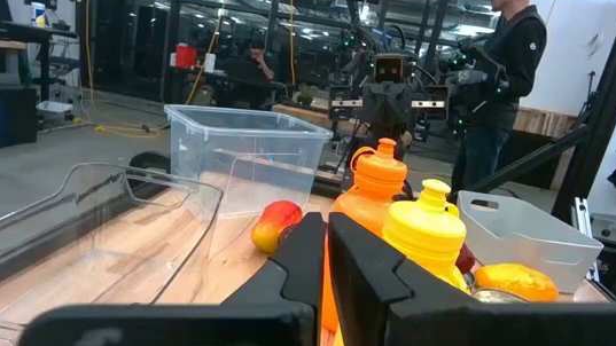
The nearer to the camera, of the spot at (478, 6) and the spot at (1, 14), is the spot at (1, 14).
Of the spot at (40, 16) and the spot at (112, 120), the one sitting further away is the spot at (112, 120).
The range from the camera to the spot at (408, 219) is 0.23 m.
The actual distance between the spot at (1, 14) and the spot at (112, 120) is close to 1.48 m.
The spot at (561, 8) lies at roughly 3.59 m from the camera.
